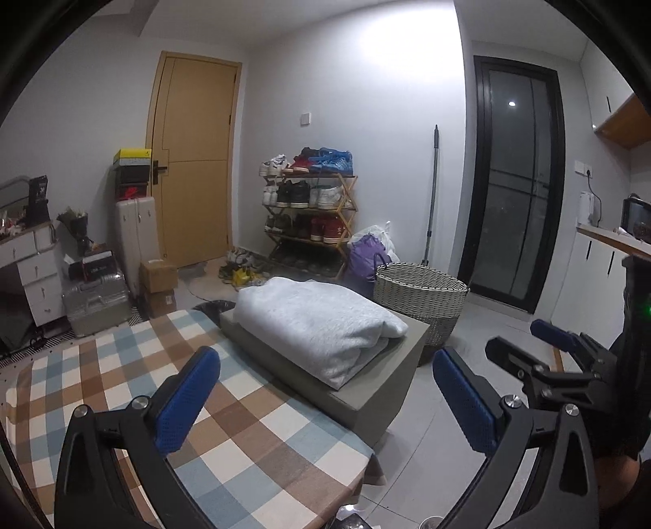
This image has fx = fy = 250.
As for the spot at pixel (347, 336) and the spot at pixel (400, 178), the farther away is the spot at pixel (400, 178).
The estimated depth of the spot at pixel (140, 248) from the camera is 1.3 metres.
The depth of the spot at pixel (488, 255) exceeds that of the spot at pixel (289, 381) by 1.0 metres.
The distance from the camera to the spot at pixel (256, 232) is 2.2 metres.
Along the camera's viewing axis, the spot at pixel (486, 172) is 1.2 metres out.
